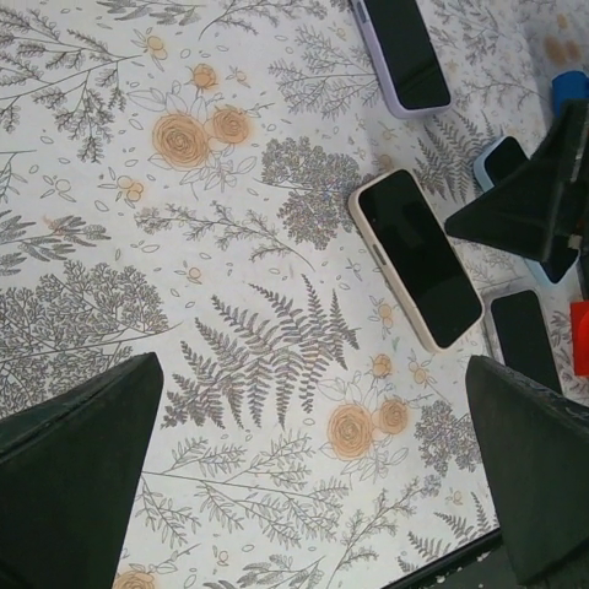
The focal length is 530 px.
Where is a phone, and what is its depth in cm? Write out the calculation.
Location: (399, 227)
Edges: (374, 181), (460, 336)
Size in pixels = sqrt((460 - 374)^2 + (336 - 181)^2) = 177 px
Actual size: about 14.7 cm
Depth = focal length * actual size / size in pixels = 530 * 14.7 / 177 = 44.0 cm
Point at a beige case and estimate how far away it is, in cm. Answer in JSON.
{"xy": [366, 232], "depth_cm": 41.7}
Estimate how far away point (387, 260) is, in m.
0.418
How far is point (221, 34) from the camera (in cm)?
39.2
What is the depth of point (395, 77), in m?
0.461
